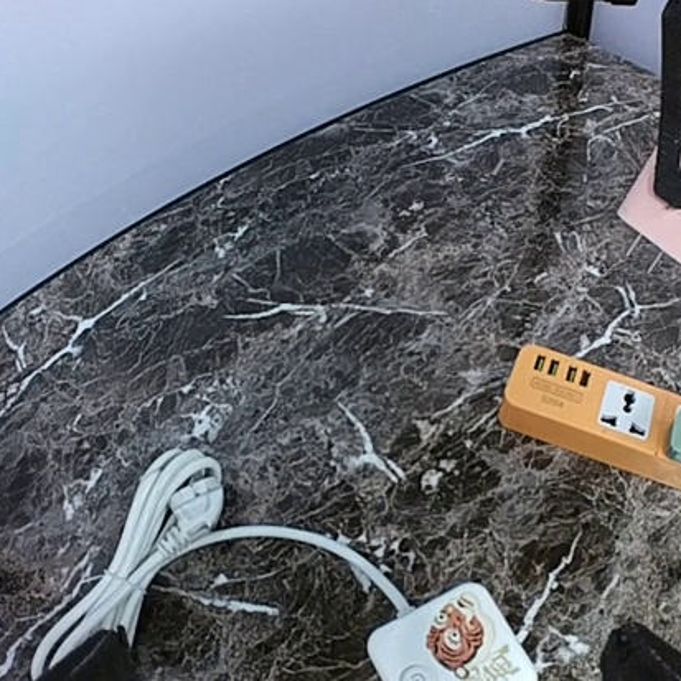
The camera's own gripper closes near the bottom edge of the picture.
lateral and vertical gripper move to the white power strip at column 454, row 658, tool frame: right 3.4 centimeters; down 10.3 centimeters
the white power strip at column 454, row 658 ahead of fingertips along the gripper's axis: 7.8 centimeters
